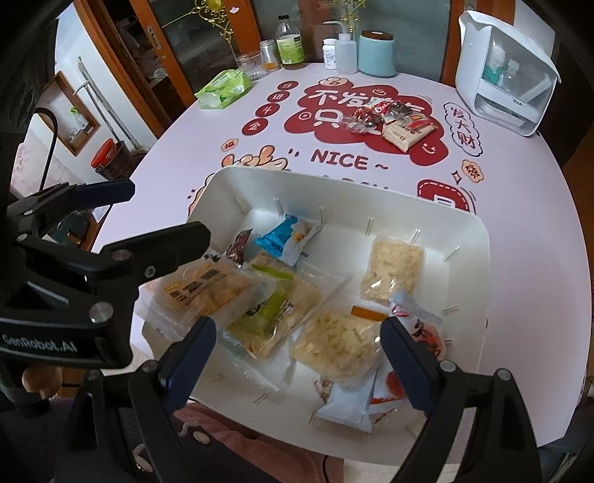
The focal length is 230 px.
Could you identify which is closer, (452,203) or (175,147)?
(452,203)

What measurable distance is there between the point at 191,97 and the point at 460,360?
130.2cm

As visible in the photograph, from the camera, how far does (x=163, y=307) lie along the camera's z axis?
167 mm

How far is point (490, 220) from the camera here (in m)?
0.262

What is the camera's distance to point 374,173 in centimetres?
32.3

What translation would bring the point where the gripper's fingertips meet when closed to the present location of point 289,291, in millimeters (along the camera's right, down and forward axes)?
(-11, 1, 107)

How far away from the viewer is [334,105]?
1.350 feet

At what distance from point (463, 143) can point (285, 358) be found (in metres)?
0.501

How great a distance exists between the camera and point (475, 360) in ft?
0.438

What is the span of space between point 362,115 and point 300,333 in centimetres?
37.8

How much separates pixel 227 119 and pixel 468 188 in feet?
1.729

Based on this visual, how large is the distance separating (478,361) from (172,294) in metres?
0.275

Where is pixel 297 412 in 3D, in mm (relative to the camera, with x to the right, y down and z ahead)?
(0, 174, 208)

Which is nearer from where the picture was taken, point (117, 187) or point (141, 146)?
point (117, 187)

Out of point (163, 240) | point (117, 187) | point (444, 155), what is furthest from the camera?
point (444, 155)

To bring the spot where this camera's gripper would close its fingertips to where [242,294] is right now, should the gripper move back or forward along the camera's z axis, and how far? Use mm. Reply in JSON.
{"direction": "forward", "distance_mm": 68}

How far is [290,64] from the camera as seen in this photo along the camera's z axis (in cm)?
50.9

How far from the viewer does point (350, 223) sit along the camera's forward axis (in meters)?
0.275

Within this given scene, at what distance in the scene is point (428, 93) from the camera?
40.9cm

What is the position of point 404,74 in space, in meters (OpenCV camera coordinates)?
(0.319, -0.544, 0.461)

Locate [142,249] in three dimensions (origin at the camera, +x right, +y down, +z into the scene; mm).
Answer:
(-58, -2, 70)

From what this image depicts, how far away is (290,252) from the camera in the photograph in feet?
0.832

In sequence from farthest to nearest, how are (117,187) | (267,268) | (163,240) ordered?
1. (267,268)
2. (117,187)
3. (163,240)

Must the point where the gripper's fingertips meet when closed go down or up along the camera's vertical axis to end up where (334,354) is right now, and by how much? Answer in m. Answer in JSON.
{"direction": "down", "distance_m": 0.048}

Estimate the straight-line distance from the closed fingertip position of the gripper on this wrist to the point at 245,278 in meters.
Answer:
0.100

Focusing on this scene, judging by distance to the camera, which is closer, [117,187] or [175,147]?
[117,187]

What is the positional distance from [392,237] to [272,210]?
165mm
